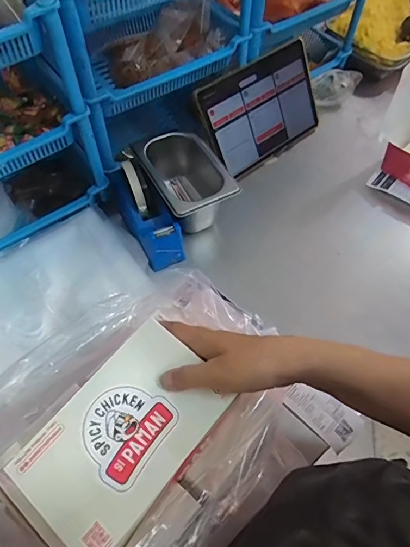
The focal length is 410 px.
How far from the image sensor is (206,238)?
2.329 feet

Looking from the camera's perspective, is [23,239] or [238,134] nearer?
[23,239]

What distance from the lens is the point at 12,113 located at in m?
0.585

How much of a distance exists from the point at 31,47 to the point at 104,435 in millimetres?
436

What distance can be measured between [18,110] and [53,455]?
1.599ft

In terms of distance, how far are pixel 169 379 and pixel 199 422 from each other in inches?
1.71

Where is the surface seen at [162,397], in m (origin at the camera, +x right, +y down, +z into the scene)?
(-0.036, 0.106, 0.349)

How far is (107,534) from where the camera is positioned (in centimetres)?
30.4

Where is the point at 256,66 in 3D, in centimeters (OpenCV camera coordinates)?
(8.9, -35.4, 69.5)

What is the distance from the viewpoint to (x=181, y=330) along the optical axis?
0.385 m

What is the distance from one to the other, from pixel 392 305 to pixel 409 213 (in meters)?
0.166

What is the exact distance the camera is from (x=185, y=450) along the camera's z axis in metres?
0.336

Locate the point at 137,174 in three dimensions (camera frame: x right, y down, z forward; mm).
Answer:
(-101, -148, 611)

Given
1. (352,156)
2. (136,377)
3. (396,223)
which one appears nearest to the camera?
(136,377)

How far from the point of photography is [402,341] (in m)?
0.655

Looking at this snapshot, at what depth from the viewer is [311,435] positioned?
50.7 cm

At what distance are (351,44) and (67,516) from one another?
96.4cm

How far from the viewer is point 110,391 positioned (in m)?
0.354

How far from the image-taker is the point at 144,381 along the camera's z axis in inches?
14.03

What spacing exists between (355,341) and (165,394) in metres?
0.445

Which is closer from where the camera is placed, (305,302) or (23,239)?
(23,239)

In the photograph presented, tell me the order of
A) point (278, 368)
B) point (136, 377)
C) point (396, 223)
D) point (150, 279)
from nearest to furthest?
point (278, 368), point (136, 377), point (150, 279), point (396, 223)

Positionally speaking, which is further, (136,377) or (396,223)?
(396,223)
